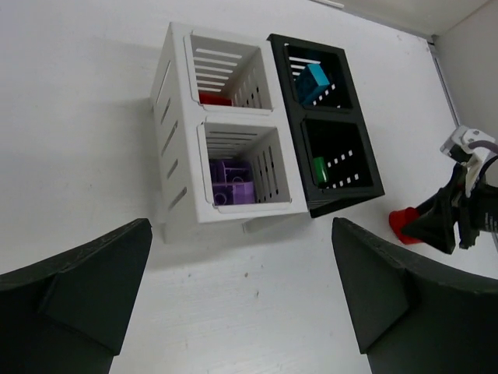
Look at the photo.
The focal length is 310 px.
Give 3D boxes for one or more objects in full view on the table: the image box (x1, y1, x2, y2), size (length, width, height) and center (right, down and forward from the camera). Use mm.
- black plastic bin: [268, 34, 384, 217]; [187, 101, 132]; [59, -57, 383] mm
- white plastic bin: [151, 23, 307, 241]; [184, 108, 131]; [-38, -42, 332] mm

